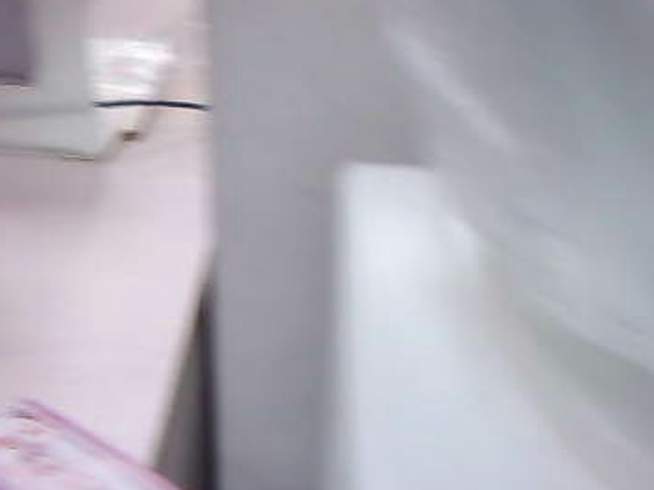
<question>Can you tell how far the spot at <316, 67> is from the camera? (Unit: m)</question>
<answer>Maybe 0.377 meters.</answer>
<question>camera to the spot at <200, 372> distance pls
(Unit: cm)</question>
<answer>The spot at <200, 372> sits about 60.6 centimeters away.</answer>
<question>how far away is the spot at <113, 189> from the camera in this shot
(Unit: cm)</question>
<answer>I'd say 72.8 centimeters.</answer>
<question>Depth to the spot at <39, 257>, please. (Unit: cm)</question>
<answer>64.7 centimeters, roughly.</answer>
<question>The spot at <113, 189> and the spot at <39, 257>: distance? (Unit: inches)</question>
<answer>I get 4.1 inches.</answer>
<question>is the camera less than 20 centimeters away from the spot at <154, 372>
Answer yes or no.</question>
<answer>no</answer>
